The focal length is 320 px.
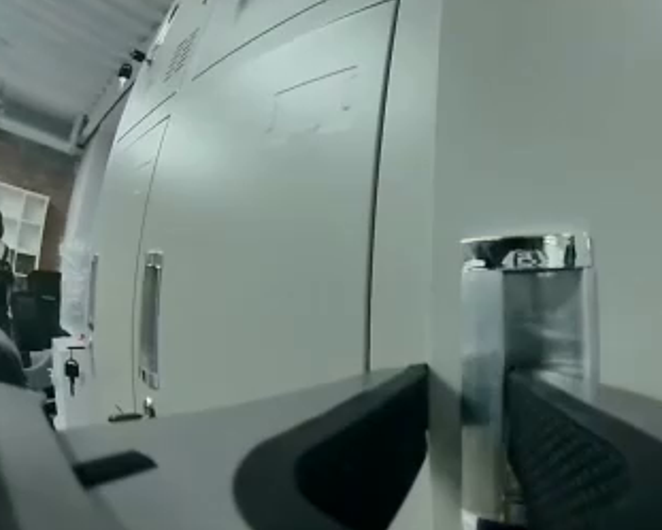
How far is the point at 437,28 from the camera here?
12.7 cm

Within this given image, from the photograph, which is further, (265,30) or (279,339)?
(265,30)

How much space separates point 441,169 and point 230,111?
0.633 ft

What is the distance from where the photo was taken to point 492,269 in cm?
10.4

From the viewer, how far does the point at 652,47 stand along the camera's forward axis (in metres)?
0.060

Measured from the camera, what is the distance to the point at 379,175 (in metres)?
0.139

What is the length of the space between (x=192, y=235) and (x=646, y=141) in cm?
27.6

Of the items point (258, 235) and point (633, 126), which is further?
point (258, 235)

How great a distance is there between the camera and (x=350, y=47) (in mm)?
166

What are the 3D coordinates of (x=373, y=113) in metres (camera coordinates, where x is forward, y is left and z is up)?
(0.146, -0.017, 0.072)

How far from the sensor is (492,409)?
103mm

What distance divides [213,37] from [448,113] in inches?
12.95

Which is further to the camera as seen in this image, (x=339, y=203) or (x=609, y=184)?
(x=339, y=203)

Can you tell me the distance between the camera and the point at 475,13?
11.3 cm

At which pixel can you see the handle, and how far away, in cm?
[535,305], 9.5 cm

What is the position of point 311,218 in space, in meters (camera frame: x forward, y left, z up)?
(0.164, 0.010, 0.023)

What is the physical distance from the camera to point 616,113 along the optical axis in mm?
71

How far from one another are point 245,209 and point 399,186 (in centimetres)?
10.9
